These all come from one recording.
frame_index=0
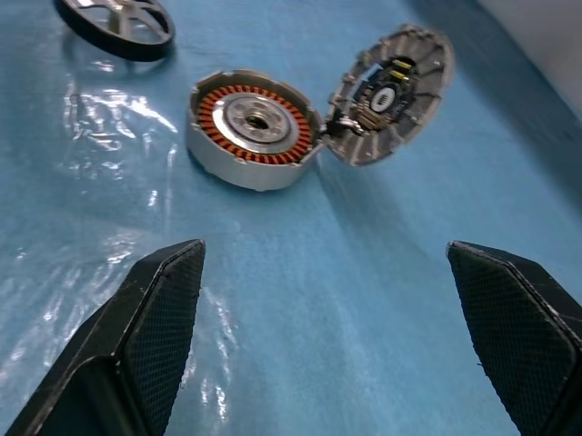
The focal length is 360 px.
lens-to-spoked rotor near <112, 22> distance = 26.1 centimetres
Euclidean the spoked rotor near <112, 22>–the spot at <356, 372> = 29.1 centimetres
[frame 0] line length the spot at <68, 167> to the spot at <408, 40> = 21.9 centimetres
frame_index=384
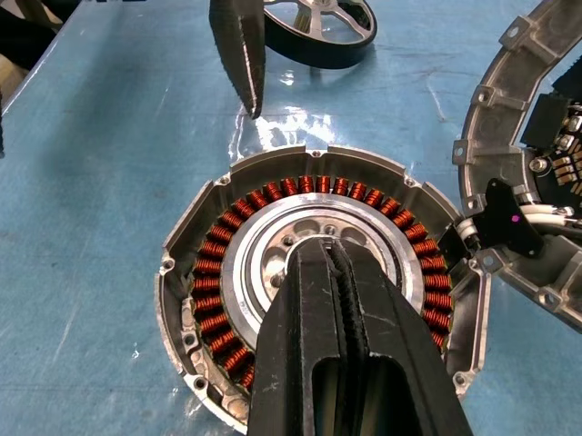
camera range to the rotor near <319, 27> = 19.8 centimetres
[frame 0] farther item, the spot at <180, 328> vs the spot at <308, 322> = the spot at <308, 322>
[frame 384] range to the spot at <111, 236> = 14.2 centimetres
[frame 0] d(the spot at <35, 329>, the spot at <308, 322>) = 13.2 centimetres
